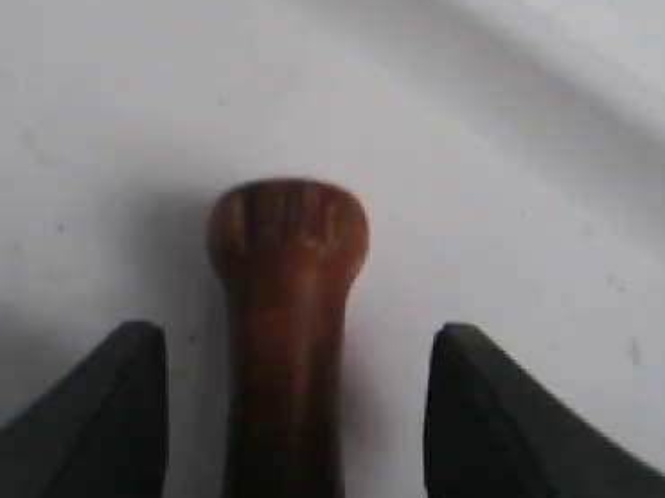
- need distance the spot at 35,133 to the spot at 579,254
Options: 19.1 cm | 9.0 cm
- 9.0 cm
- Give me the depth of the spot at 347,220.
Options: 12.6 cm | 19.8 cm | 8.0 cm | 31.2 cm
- 12.6 cm
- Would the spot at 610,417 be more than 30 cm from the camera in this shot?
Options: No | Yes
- No
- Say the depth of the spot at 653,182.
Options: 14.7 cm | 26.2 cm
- 14.7 cm
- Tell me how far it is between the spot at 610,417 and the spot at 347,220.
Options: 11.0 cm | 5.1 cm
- 5.1 cm
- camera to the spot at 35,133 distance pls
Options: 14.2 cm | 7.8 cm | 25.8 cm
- 14.2 cm
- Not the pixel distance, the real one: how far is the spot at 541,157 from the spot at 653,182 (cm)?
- 1.8 cm
